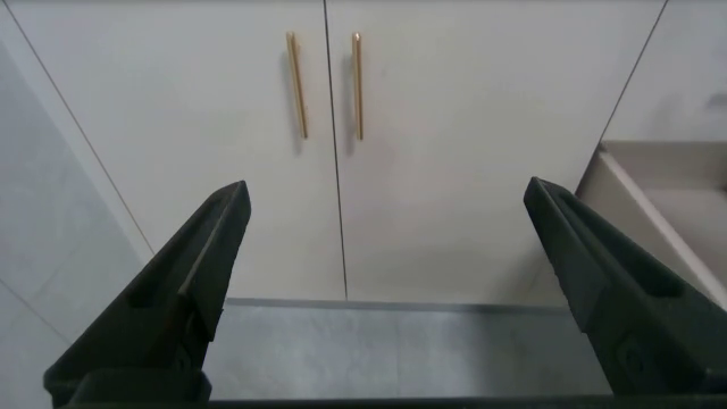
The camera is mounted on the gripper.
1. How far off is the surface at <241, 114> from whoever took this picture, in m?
0.509 m
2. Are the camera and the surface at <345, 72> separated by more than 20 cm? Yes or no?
Yes
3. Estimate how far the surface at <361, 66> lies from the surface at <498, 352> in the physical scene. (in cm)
69.3 cm
